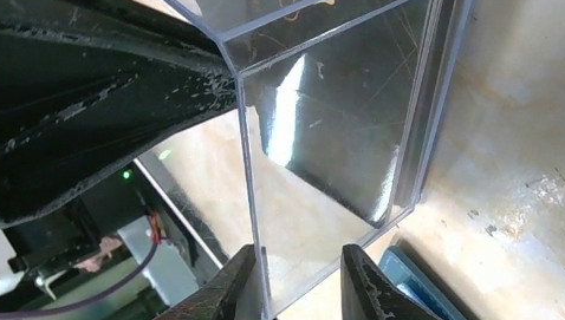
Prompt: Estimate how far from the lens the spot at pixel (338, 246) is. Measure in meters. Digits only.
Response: 0.155

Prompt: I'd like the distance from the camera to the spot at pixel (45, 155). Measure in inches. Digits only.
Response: 5.6

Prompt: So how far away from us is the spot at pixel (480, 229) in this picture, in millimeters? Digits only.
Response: 146

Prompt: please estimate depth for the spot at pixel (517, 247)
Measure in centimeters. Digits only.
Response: 13.7

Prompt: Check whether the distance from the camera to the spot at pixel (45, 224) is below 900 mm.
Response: yes

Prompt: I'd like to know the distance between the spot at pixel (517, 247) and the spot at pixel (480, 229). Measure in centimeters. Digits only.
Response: 1.2

